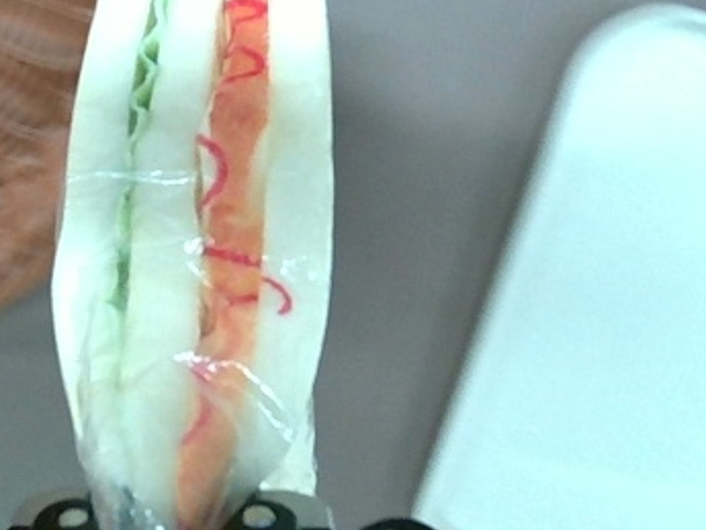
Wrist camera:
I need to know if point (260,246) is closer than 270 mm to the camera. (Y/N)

Y

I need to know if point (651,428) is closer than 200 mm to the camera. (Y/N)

N

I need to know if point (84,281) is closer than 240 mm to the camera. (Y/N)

Y

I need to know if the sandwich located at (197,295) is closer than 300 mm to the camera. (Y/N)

Y

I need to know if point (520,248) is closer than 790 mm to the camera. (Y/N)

Y

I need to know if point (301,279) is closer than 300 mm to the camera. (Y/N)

Y

